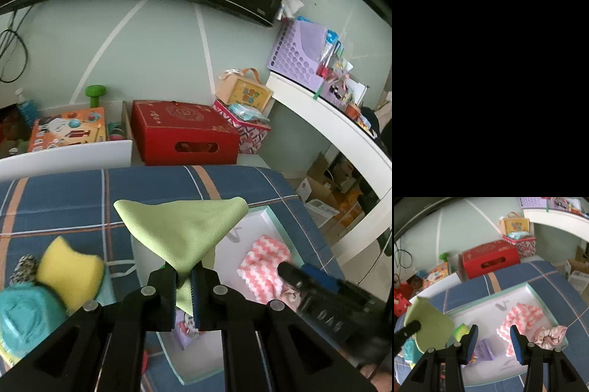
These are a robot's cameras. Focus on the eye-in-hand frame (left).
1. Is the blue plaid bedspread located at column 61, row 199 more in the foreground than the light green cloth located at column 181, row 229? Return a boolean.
false
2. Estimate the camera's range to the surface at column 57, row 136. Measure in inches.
14.8
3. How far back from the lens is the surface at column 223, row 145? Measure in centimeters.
59.7
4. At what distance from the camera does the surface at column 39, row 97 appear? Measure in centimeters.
41.1
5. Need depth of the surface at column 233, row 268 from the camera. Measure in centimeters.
29.5
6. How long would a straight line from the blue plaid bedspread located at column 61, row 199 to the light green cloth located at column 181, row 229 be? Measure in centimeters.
29.7
